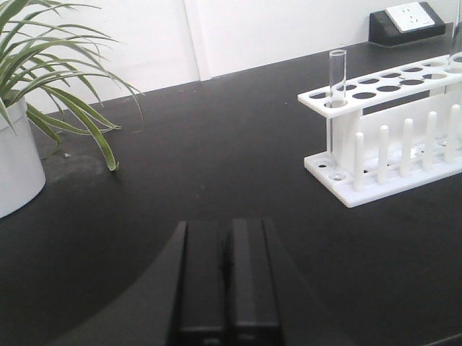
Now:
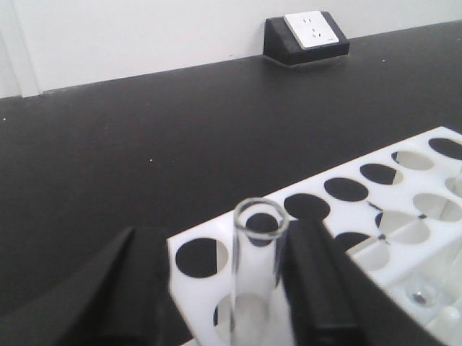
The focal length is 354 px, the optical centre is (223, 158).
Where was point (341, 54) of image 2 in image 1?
[438, 34]
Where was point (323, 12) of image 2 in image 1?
[421, 3]
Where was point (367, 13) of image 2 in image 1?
out of view
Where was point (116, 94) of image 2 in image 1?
[258, 75]
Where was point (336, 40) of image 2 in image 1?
[432, 22]
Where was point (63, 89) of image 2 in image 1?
[224, 75]
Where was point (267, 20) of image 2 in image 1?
[371, 14]
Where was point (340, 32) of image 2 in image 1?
[436, 16]
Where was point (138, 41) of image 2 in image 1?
[272, 39]
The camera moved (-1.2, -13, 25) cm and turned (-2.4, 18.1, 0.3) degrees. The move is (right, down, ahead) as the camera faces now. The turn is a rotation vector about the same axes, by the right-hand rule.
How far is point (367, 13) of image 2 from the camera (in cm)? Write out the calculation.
In image 1: out of view, so can't triangulate
Depth ~ 80.6 cm
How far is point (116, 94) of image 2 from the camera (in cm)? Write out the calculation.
In image 1: (258, 75)
Lens distortion: small
Without the rotation = (258, 75) rotated by (2.4, -18.1, -0.3) degrees = (144, 57)
Parallax in y = 57 - 94 = -37 px
Pixels from centre = 57 - 158 = -101 px
Depth = (focal length * move down - pixels from centre * move ahead) / parallax = (354 * (-13) - (-101) * 25) / (-37) = (-4602 - (-2525)) / (-37) = -2077 / (-37) = 56.1 cm
